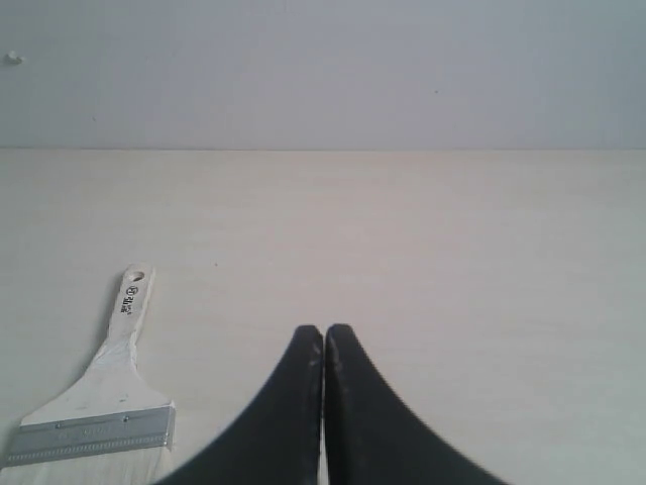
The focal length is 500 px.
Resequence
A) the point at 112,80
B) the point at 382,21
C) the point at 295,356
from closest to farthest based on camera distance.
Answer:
the point at 295,356, the point at 382,21, the point at 112,80

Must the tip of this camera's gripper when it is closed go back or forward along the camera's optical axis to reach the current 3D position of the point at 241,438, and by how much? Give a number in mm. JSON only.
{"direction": "back", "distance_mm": 48}

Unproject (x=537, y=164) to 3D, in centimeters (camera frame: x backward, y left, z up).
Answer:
(-63.7, -27.5, 7.6)

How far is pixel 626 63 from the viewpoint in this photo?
590 millimetres

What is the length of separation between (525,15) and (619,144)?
8.76 inches

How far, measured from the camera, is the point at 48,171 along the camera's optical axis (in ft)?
2.091

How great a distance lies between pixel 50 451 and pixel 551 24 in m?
0.620

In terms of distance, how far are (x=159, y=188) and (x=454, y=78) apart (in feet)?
1.251

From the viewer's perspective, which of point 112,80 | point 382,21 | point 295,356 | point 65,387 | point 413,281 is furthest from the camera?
point 112,80

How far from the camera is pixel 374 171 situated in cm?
62.6

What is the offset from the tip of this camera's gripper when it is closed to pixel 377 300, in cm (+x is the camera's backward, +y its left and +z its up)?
(-29.8, -4.7, -3.3)

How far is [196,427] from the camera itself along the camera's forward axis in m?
0.319

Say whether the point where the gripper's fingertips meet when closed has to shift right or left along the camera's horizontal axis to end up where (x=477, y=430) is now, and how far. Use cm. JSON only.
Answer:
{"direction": "right", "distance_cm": 9.9}

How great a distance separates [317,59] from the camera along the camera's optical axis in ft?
2.007

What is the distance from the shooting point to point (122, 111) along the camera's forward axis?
2.200 feet

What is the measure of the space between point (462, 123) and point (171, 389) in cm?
48.2

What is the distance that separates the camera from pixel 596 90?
24.06 inches

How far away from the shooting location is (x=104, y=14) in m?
0.603

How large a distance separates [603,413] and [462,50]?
1.394ft

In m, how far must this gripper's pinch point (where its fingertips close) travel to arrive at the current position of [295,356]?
0.023

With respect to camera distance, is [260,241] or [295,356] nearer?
[295,356]

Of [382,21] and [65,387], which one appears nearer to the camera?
[65,387]

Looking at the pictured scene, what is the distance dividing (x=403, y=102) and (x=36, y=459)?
524mm

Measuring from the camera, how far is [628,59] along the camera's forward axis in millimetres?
587

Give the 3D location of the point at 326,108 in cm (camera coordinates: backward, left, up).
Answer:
(-64.7, -0.7, 14.9)

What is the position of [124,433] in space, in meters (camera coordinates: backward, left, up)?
(-0.314, 0.123, -0.132)

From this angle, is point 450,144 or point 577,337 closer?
point 577,337
